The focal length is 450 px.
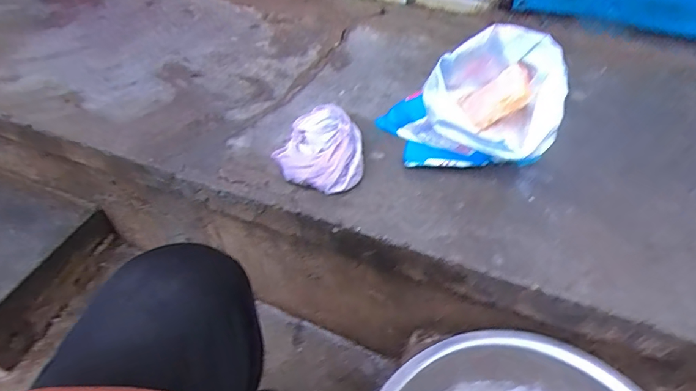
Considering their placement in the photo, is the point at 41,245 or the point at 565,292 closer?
the point at 565,292

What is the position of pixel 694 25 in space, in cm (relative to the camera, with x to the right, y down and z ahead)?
(59.4, -29.2, 76.3)

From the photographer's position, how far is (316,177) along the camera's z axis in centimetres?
58.4

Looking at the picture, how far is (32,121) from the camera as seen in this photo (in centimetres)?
75.1

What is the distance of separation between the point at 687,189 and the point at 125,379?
694 millimetres

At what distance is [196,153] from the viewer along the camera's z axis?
68.1 centimetres

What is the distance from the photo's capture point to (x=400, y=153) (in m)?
0.645

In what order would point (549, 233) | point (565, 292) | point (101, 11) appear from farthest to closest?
point (101, 11) > point (549, 233) > point (565, 292)

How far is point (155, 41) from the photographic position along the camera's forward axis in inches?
35.14

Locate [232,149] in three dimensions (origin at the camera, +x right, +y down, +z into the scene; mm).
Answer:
(-174, -69, 672)

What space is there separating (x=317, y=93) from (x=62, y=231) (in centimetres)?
57.3

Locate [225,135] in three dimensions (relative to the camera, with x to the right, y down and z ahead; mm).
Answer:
(-193, -95, 703)

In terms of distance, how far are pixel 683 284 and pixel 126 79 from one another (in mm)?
911

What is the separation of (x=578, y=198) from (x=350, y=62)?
44.6 centimetres

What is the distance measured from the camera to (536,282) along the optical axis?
19.96 inches

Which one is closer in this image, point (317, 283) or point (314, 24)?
point (317, 283)

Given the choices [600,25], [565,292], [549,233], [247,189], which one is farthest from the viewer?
[600,25]

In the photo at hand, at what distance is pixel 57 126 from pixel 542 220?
0.758 m

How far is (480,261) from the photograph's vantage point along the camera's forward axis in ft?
1.735

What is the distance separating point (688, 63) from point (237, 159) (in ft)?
2.585

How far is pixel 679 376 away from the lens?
0.551 meters

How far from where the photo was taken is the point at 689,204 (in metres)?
0.581

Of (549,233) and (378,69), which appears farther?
(378,69)
